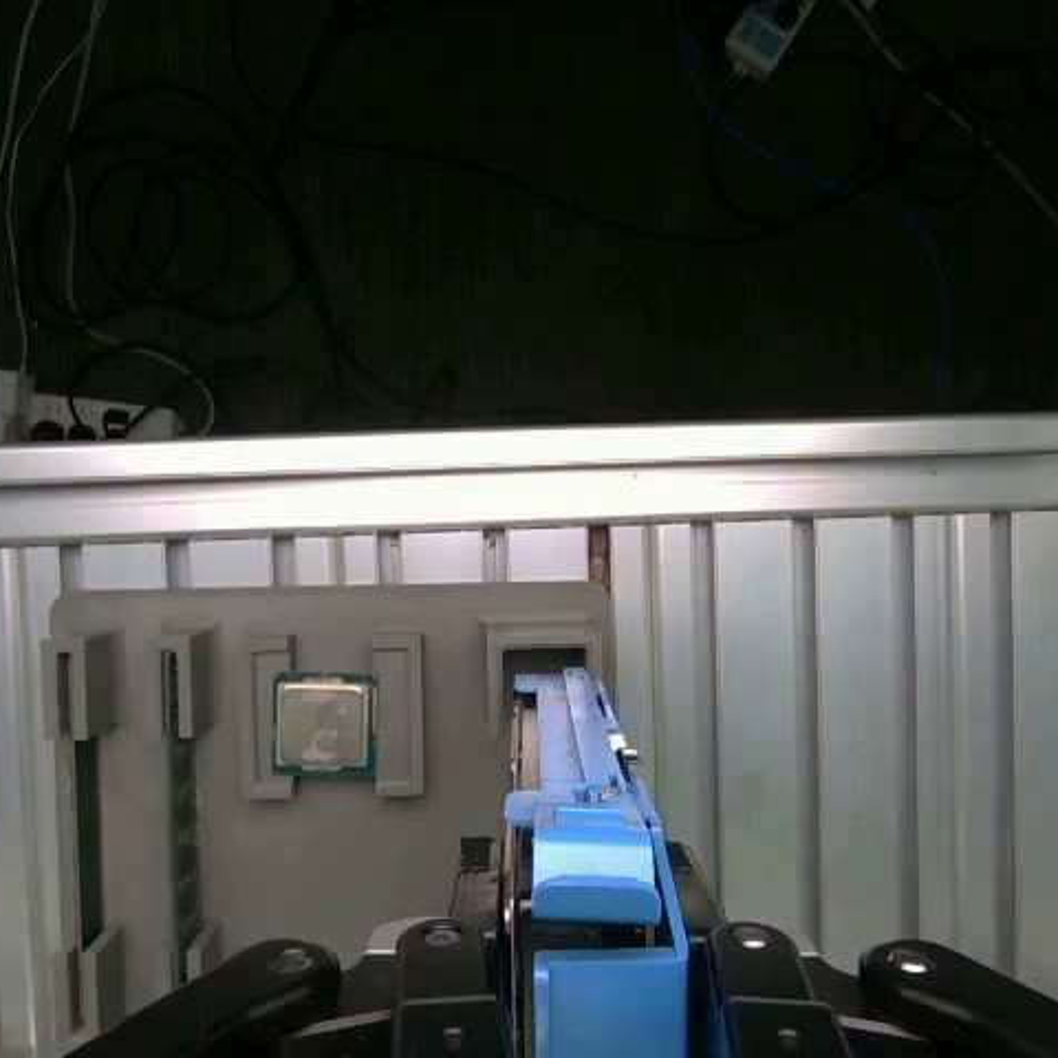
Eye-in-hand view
**Measure the width of the processor chip from the image. Answer in centimeters.**
Roughly 3.5 centimeters.

